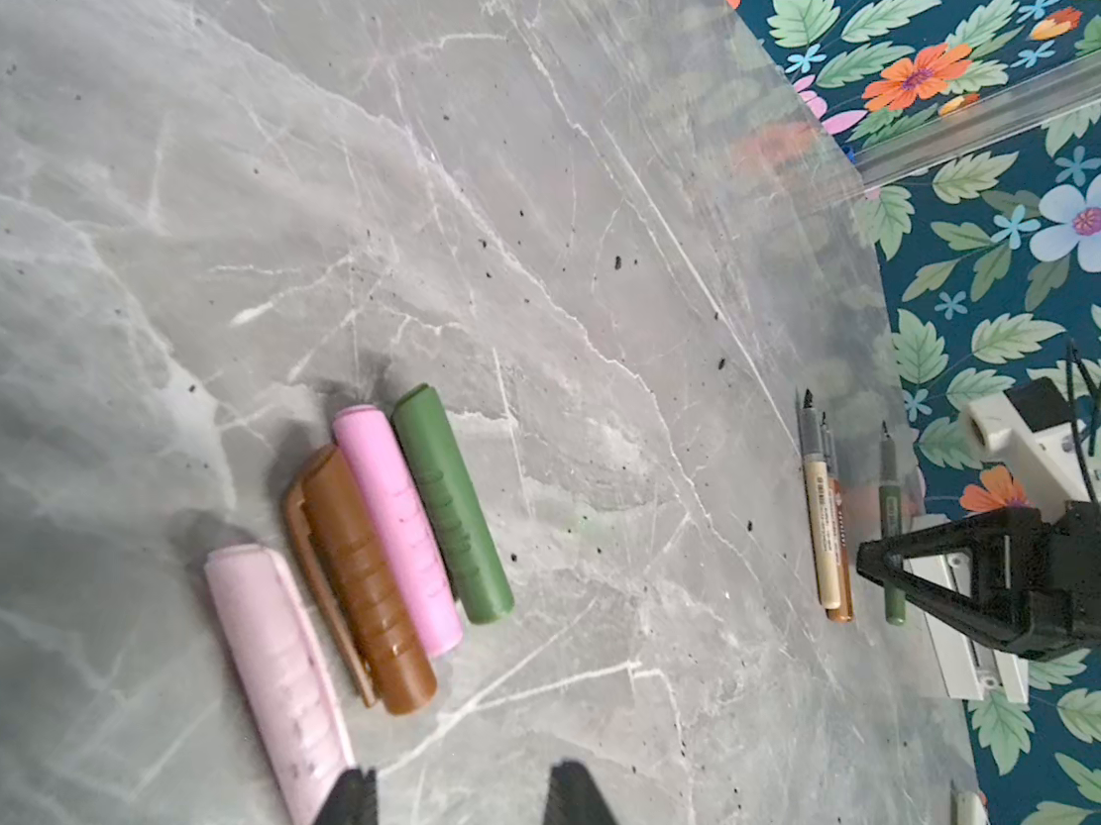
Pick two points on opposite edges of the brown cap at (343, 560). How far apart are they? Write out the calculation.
Real span ≈ 5.7 cm
Edges: (304, 465), (405, 713)
Span in pixels = √((405 - 304)² + (713 - 465)²) = 268 px
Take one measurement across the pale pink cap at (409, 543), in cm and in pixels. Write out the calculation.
Real span ≈ 5.8 cm
Edges: (353, 407), (453, 647)
Span in pixels = √((453 - 353)² + (647 - 407)²) = 260 px
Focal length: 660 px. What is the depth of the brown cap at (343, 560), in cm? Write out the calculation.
Depth = focal length · real span / span in pixels = 660 · 5.7 / 268 = 14.0 cm
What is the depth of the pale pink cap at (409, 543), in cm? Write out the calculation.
Depth = focal length · real span / span in pixels = 660 · 5.8 / 260 = 14.7 cm
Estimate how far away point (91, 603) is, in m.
0.117
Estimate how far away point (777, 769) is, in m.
0.305
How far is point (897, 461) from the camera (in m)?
0.600
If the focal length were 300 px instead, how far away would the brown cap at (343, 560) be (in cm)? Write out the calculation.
Depth = focal length · real span / span in pixels = 300 · 5.7 / 268 = 6.4 cm
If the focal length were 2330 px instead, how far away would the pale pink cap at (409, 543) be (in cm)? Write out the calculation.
Depth = focal length · real span / span in pixels = 2330 · 5.8 / 260 = 52.0 cm
